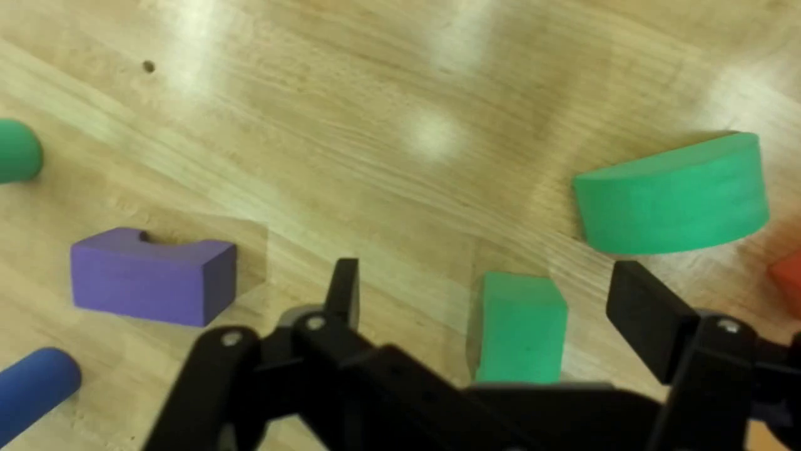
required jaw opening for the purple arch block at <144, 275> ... 4.0 cm
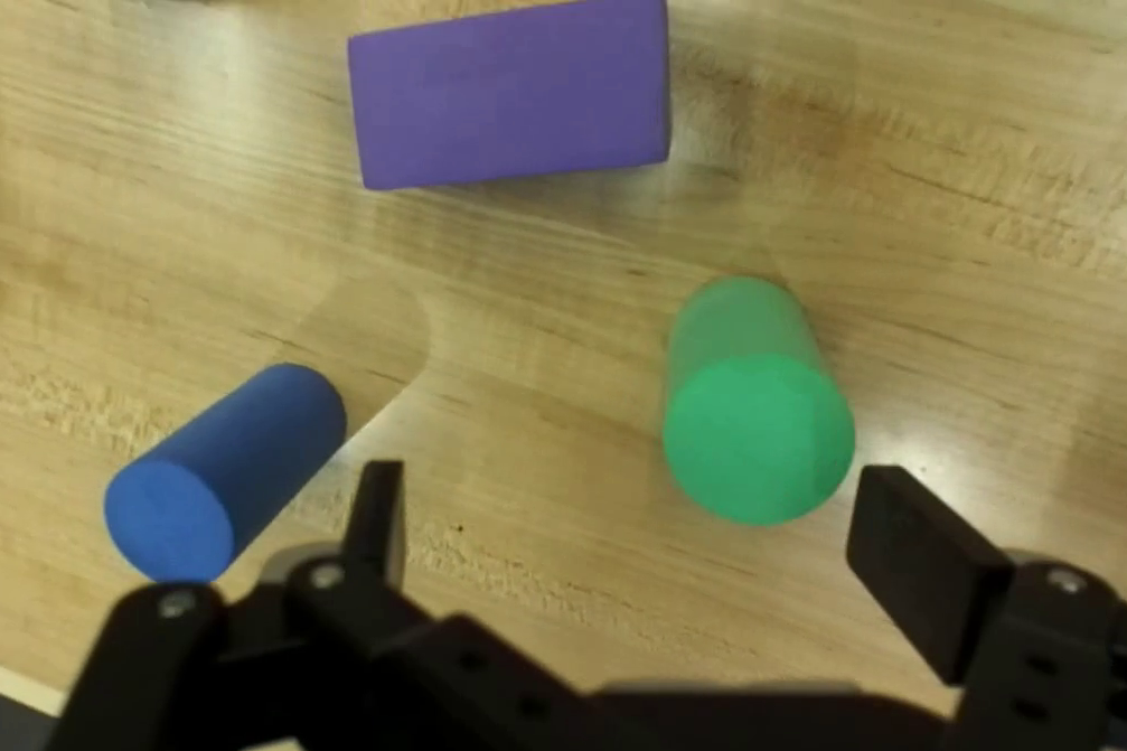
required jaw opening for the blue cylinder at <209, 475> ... 3.6 cm
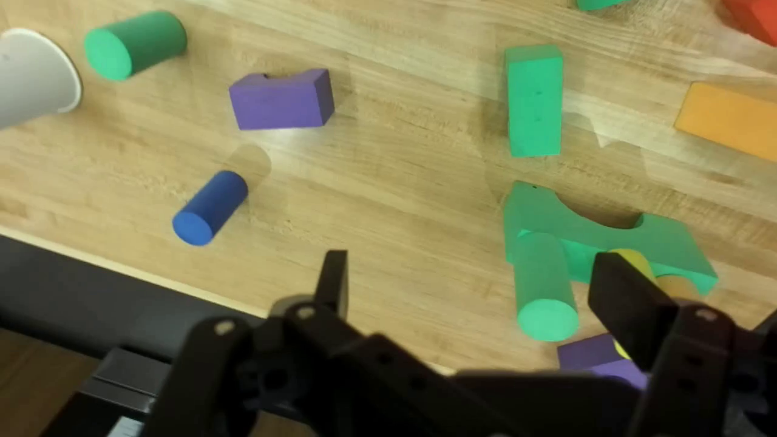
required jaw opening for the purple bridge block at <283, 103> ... 4.0 cm
